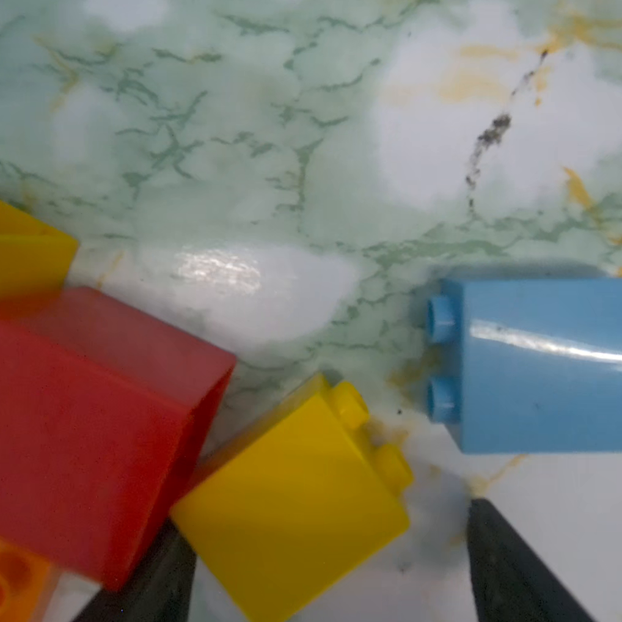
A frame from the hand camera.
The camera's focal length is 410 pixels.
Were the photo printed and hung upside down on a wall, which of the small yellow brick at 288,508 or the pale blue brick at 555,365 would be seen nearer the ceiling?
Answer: The small yellow brick.
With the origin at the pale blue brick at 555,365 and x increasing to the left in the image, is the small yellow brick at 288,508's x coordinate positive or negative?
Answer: Positive.
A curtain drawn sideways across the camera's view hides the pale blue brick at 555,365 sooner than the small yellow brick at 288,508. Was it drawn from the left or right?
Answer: Right.
